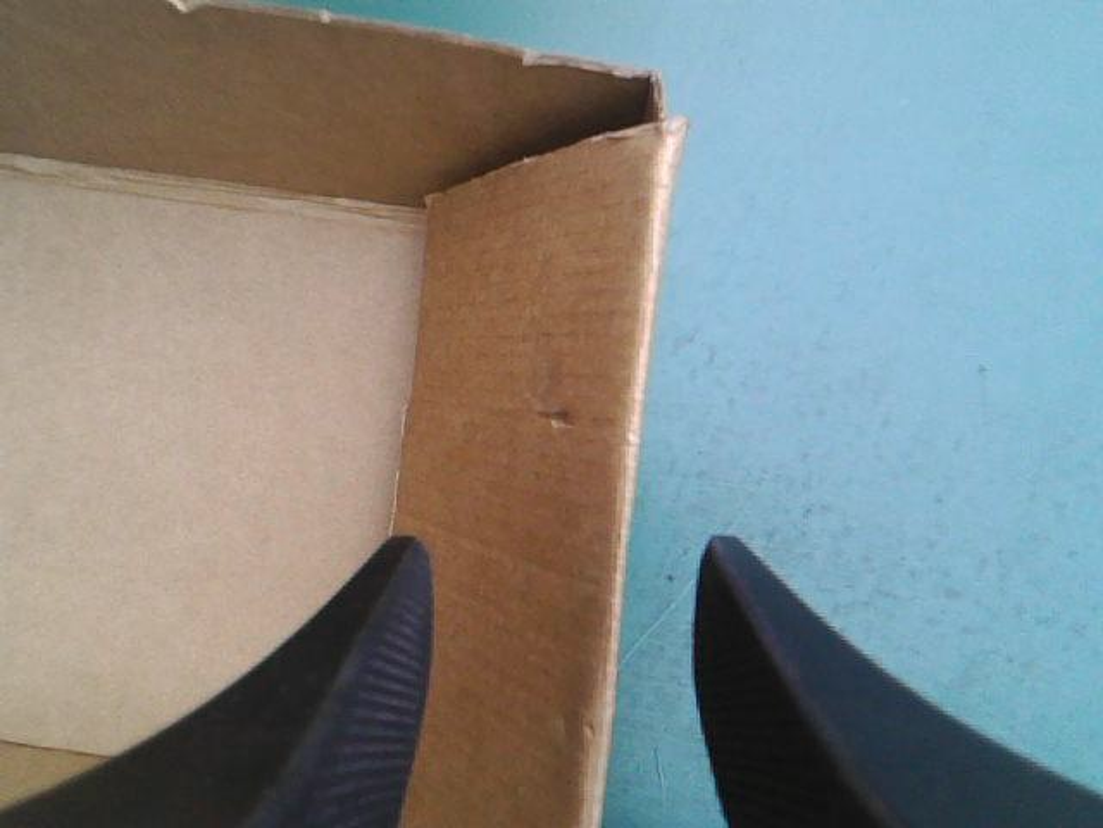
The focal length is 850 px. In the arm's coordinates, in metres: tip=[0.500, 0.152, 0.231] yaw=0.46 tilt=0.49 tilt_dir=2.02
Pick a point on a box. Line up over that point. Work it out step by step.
Box: at (331, 263)
Where the gripper would land: (553, 567)
Gap right in the image ≈ -0.070 m
Gap up in the image ≈ 0.082 m
Image right, in the arm's axes = (cos(yaw), sin(yaw)) = (cos(0.46), sin(0.46)) = (0.896, 0.444)
Image up, in the arm's axes = (-sin(yaw), cos(yaw)) = (-0.444, 0.896)
Move = gap right × image right + gap up × image up = -0.070 × (0.896, 0.444) + 0.082 × (-0.444, 0.896) = (-0.099, 0.042) m
Goal = tip + move = (0.500, 0.152) + (-0.099, 0.042) = (0.401, 0.194) m
Length of the move = √((-0.099)² + 0.042²) = 0.108 m
Already lined up (within 0.02 m)? 0.108 ≥ 0.02, so no
